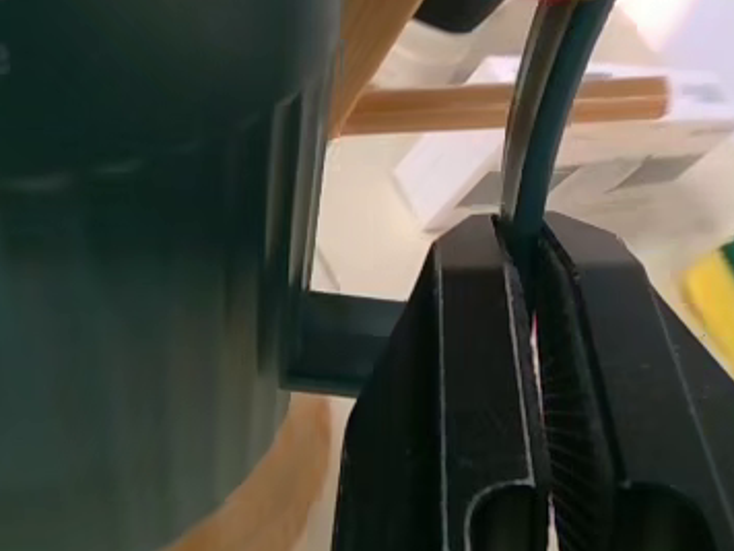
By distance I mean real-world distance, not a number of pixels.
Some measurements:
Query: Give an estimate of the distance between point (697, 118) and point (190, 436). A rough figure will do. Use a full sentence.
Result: A straight line from point (697, 118) to point (190, 436) would be 361mm long.
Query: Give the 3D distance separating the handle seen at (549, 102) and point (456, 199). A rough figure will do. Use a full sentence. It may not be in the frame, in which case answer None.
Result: Point (456, 199) lies at a distance from the handle seen at (549, 102) of about 297mm.
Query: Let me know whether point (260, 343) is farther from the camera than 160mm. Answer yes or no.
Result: No.
